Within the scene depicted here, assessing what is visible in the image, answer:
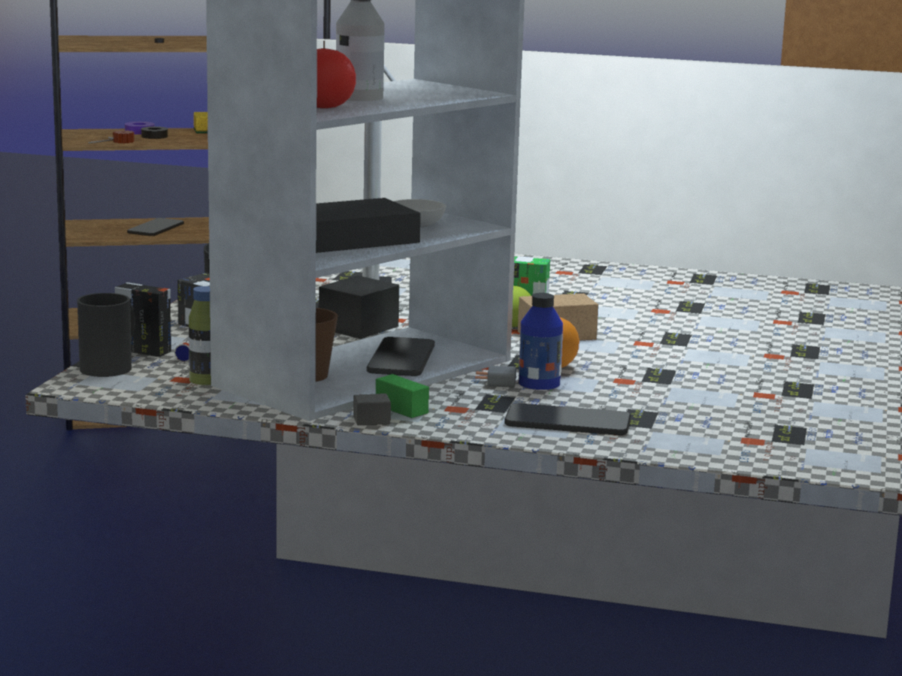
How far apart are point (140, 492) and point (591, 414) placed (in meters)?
1.704

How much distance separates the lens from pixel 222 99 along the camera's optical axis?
7.089ft

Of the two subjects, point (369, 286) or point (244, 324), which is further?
point (369, 286)

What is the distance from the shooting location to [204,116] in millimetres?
4048

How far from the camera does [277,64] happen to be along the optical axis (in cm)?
207.7

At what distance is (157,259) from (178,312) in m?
3.112

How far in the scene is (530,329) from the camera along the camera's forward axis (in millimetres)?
2293

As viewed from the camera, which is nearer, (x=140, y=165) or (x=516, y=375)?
(x=516, y=375)

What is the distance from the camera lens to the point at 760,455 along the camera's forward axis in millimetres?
2088

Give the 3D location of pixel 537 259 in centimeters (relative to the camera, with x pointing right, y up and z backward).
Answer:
(13.4, 12.1, -264.4)

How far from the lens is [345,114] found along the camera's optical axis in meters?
2.124

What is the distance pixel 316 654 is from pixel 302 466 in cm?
44.1

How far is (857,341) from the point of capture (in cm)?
257.9

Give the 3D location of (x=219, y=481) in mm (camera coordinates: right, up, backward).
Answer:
(-505, -312, -3730)

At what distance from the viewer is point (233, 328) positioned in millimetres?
2233

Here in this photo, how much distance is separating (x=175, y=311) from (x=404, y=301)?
1.189 ft

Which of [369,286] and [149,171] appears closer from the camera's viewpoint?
[369,286]
